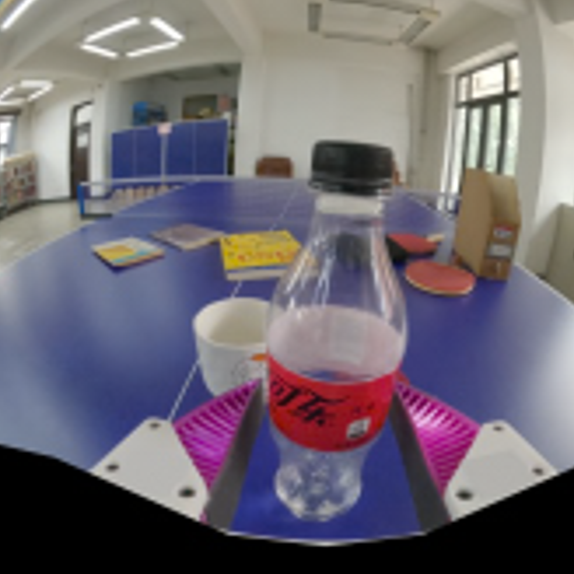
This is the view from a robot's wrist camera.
what depth is the spot at 425,117 at
(Unit: meters) Just the number.
=> 5.24
what depth is the spot at 145,169 at
(Unit: meters) Just the number.
=> 5.92
what depth is the spot at 246,169 at
(Unit: meters) Just the number.
=> 5.76
what depth is the spot at 362,12 at
(Unit: meters) Just the number.
=> 3.32
what depth is the spot at 351,512 at
(Unit: meters) Just the number.
=> 0.19
what depth is the spot at 540,201 at
(Unit: meters) Just the number.
=> 2.06
Give the depth of the spot at 351,131 relative to the camera. (Unit: meters) Just the number.
=> 5.51
